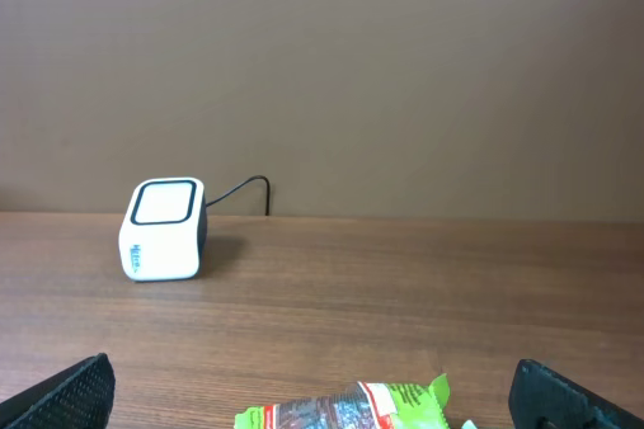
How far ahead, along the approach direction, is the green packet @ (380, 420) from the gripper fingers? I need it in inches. 3.9 in
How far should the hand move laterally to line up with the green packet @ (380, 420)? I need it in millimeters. right by 39 mm
